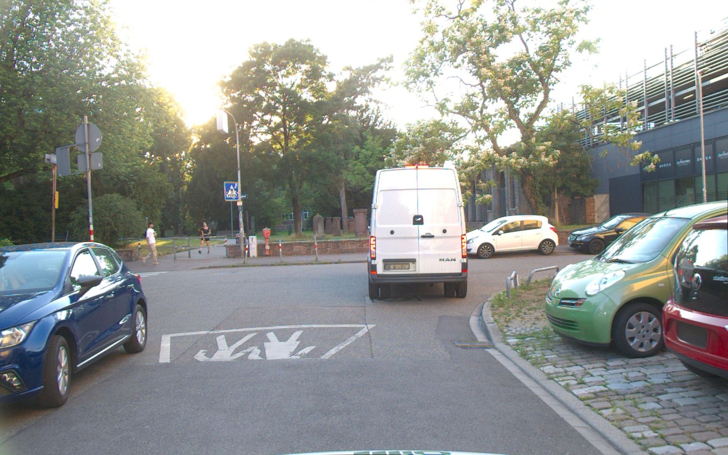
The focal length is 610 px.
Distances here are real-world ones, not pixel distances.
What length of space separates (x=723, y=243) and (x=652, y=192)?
126ft

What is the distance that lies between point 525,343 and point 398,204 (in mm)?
4539

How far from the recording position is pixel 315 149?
43898 millimetres

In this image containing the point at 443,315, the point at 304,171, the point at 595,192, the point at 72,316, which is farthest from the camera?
the point at 304,171

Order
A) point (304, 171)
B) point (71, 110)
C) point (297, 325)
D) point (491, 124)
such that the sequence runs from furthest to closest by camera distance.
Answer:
point (304, 171) → point (71, 110) → point (491, 124) → point (297, 325)

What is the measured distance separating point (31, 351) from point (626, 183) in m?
38.8

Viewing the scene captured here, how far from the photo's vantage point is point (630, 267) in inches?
282

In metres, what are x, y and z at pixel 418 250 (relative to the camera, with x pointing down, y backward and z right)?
(0.49, -11.76, 0.93)

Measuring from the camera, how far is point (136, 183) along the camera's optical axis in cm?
3901

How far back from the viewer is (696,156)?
102 ft

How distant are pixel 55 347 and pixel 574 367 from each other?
5121 mm

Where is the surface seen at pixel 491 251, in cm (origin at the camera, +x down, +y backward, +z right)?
(107, -2450, 489)

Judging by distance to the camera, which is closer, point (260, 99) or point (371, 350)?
point (371, 350)

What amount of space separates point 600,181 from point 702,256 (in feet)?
111

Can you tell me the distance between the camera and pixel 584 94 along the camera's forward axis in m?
28.1

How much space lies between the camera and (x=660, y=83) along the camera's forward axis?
3484 cm

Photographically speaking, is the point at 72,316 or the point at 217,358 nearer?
the point at 72,316

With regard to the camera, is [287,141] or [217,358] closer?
[217,358]

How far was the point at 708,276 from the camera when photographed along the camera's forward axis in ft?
16.5

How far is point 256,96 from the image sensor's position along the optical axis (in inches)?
1706

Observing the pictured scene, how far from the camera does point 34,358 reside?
500cm

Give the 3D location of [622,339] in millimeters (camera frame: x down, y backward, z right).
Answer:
(1220, -6760, 2785)

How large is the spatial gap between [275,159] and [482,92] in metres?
21.5
